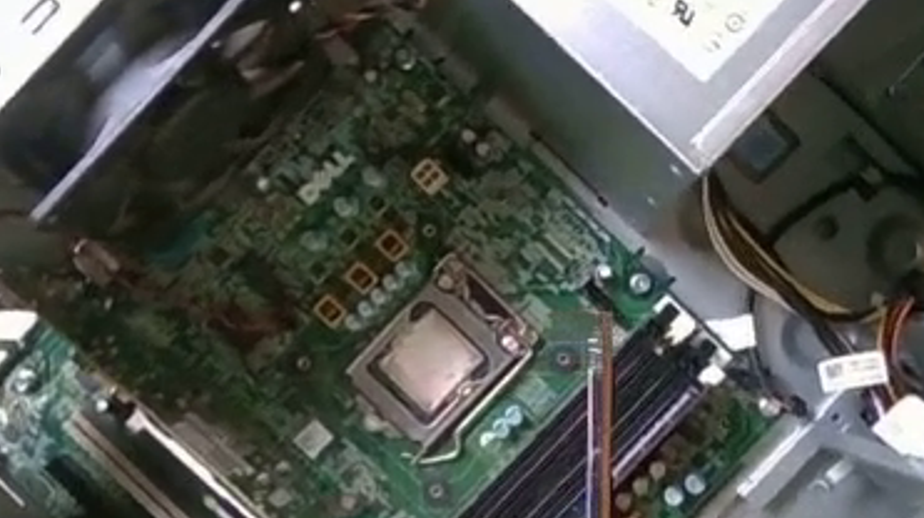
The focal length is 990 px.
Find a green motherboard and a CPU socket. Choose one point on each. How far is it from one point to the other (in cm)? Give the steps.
Green motherboard: at (354, 337), depth ≈ 40.2 cm
CPU socket: at (454, 344), depth ≈ 39.6 cm
Offset across the image ≈ 4.1 cm
Depth offset = 40.2 - 39.6 = 0.6 cm
Total distance = sqrt(offset across the image^2 + depth offset^2) = sqrt(4.1^2 + 0.6^2) = 4.1 cm
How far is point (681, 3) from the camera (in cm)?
25.5
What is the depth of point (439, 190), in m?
0.399
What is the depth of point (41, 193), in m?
0.269
